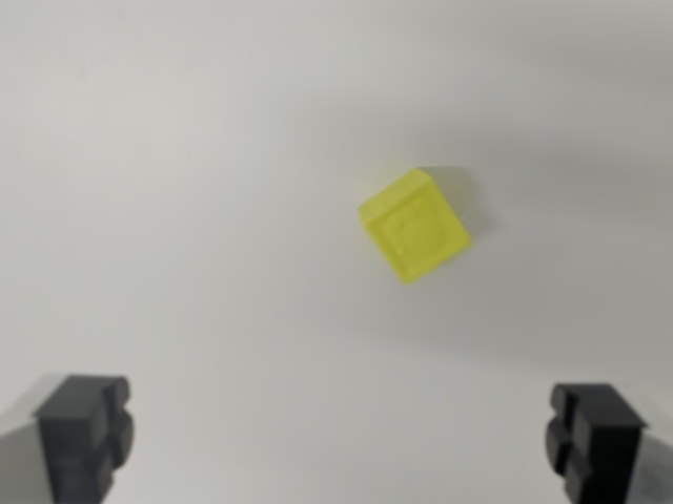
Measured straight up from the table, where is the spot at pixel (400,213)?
approx. 0.048 m
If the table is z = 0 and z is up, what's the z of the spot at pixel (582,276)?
approx. 0.000 m
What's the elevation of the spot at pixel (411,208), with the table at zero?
approx. 0.048 m
